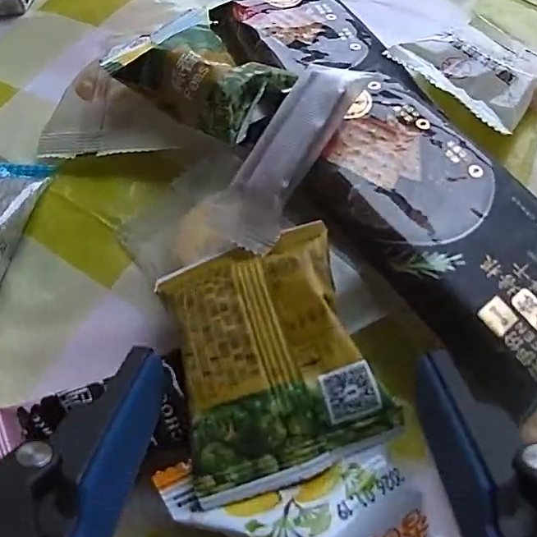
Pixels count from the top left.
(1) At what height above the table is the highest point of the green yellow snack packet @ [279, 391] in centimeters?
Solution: about 3.6cm
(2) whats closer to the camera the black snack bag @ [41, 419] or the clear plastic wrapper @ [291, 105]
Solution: the black snack bag
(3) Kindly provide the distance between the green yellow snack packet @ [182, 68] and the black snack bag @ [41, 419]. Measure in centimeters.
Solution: about 12.2cm
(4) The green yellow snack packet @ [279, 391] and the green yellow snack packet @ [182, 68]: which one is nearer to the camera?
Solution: the green yellow snack packet @ [279, 391]
